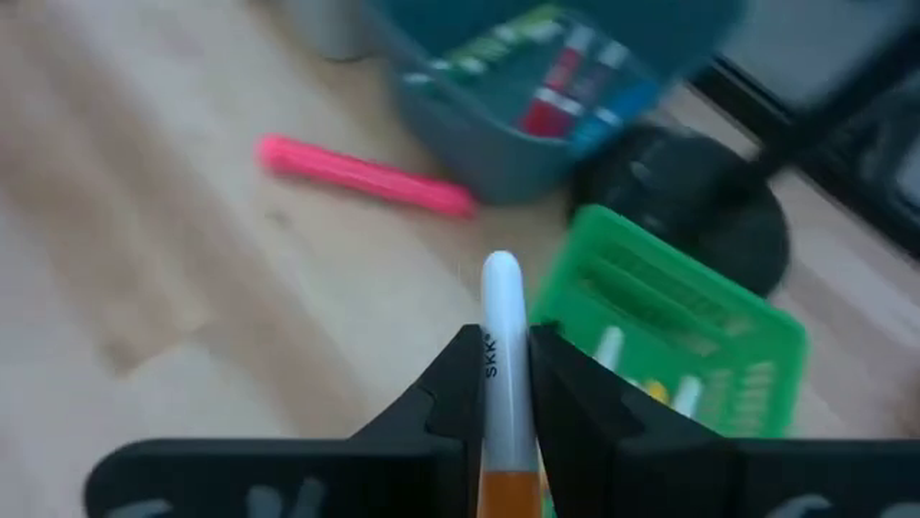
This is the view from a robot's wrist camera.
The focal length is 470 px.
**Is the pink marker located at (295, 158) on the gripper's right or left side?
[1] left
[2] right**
[1] left

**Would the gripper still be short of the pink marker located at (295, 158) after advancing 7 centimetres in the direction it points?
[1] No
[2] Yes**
[2] Yes

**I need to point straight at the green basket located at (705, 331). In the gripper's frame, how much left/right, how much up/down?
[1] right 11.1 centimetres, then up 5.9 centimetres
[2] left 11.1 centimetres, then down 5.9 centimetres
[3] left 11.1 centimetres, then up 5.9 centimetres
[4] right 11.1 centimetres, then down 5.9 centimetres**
[4] right 11.1 centimetres, then down 5.9 centimetres

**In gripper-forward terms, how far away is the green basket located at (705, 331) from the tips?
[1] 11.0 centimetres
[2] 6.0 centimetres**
[1] 11.0 centimetres

